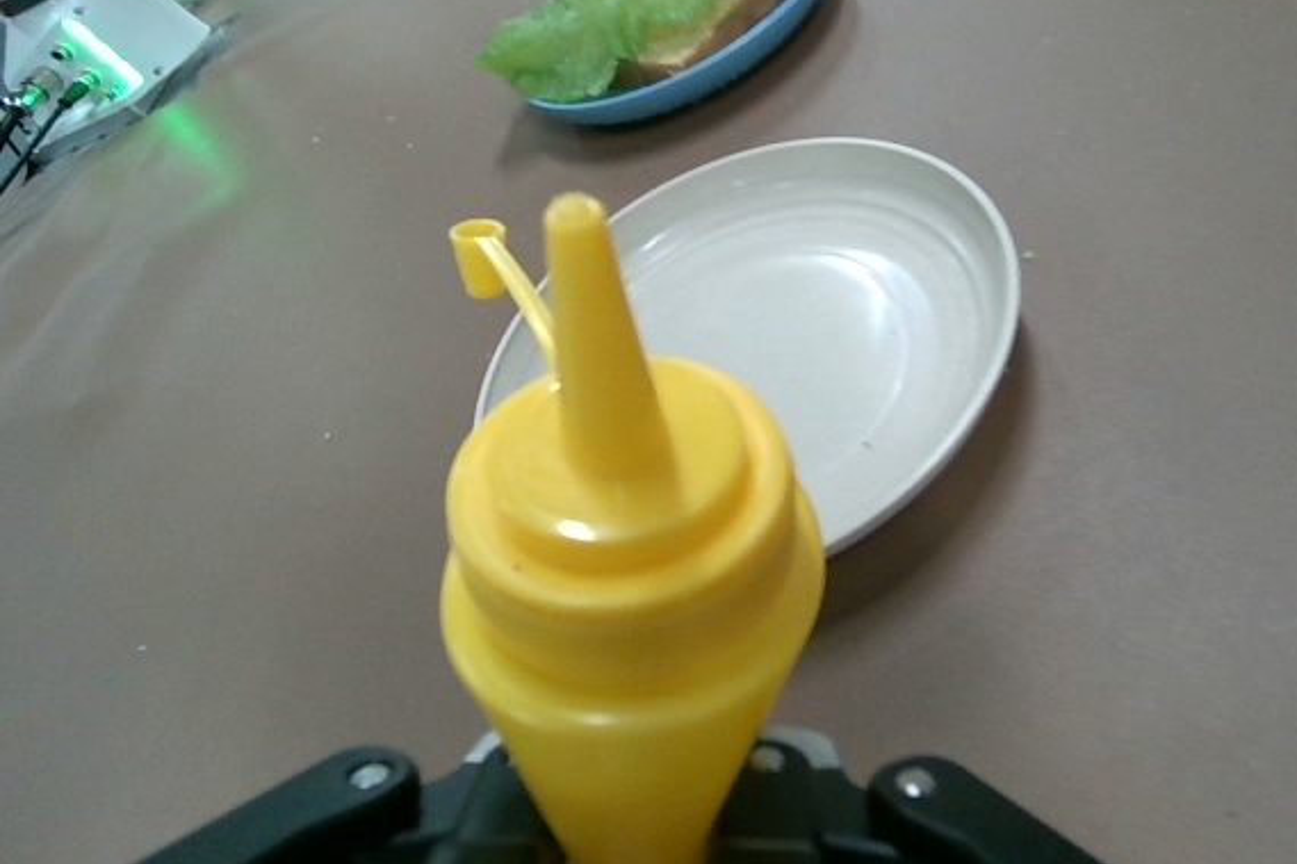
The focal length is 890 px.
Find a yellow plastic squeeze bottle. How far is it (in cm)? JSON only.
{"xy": [634, 571], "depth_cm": 8.9}
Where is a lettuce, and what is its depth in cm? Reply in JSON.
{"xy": [559, 51], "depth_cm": 48.1}
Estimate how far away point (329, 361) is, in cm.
44.2
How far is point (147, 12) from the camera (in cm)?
91.6
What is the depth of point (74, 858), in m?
0.301
